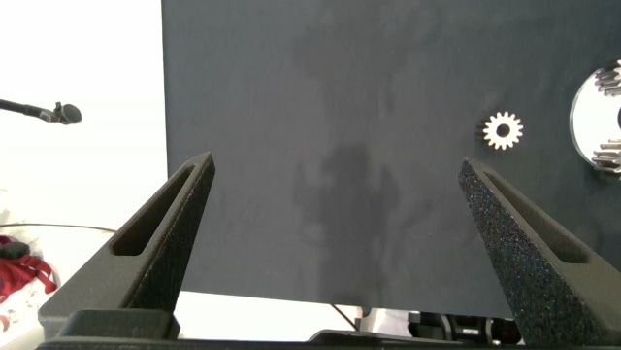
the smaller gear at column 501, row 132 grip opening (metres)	0.041
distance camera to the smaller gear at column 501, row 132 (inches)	14.4
